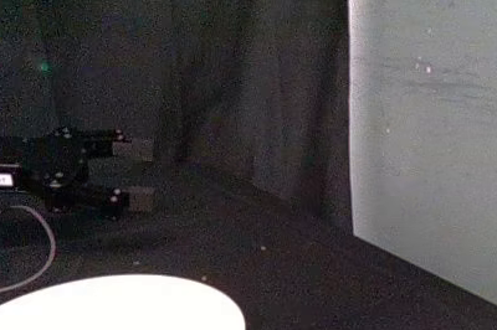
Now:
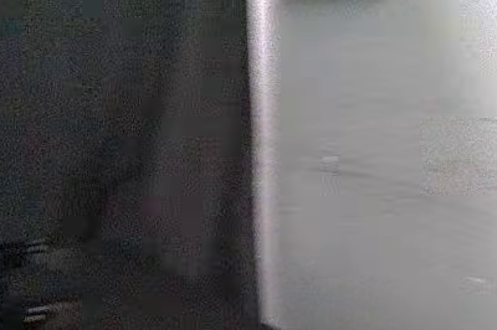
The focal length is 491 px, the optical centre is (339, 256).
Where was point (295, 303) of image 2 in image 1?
[387, 231]
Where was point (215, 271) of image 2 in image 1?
[306, 195]
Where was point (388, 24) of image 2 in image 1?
out of view
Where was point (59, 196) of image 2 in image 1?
[155, 116]
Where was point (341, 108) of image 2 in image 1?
[441, 9]
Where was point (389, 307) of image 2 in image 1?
[489, 231]
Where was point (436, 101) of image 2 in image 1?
out of view
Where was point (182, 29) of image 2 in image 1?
out of view
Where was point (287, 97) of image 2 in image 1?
[382, 4]
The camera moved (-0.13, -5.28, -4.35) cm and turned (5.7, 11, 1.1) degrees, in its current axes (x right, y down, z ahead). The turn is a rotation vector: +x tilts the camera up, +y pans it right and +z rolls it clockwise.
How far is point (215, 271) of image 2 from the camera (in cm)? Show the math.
Same point in image 1: (306, 195)
Lens distortion: small
With the camera's turn undone = (306, 195) rotated by (-5.7, -11, -1.1) degrees = (209, 245)
Shift in y = 245 - 271 = -26 px
Pixels from centre = 245 - 256 = -11 px
Depth = (focal length × move down - pixels from centre × move ahead) / shift = (491 × (-5.28) - (-11) × (-4.35)) / (-26) = (-2592.48 - 47.85) / (-26) = -2640.33 / (-26) = 101.6 cm
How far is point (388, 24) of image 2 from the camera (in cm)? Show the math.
Same point in image 1: out of view, so can't triangulate
Depth ≈ 78.1 cm
